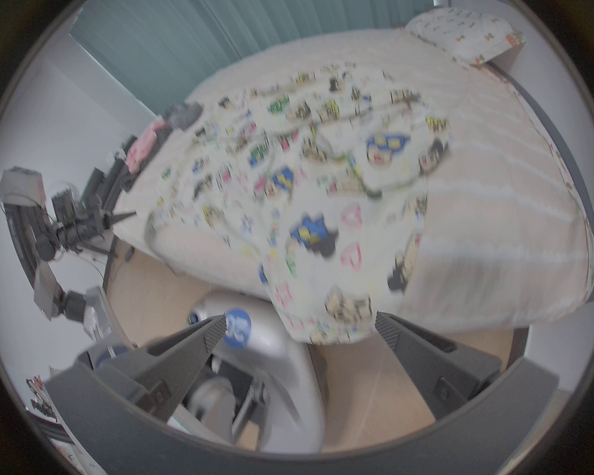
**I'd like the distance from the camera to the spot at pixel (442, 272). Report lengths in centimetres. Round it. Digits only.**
12

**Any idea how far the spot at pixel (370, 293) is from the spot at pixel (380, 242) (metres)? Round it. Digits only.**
0.05

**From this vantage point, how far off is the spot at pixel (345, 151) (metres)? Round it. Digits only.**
0.18

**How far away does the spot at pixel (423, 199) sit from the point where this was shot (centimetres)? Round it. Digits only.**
14

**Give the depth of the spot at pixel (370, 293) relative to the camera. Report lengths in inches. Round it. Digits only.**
6

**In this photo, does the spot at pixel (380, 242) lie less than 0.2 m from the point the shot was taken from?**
Yes

